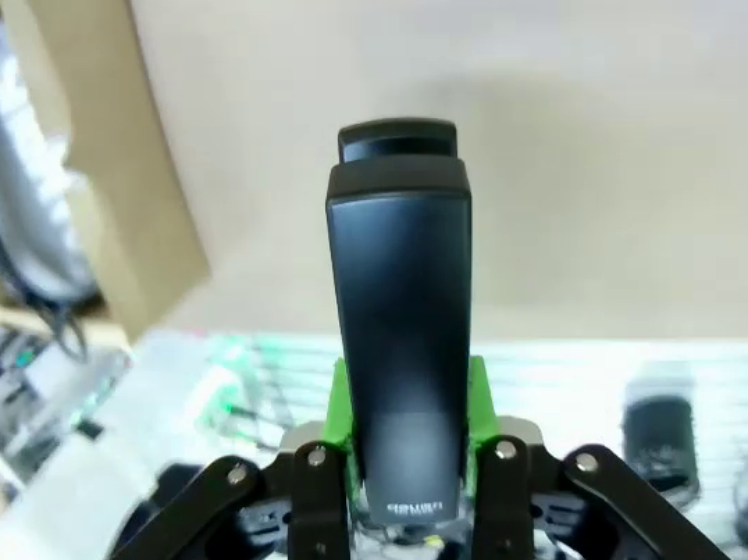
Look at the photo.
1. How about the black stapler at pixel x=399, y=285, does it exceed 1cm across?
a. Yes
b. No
a
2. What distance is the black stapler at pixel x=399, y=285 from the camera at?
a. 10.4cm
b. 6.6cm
a
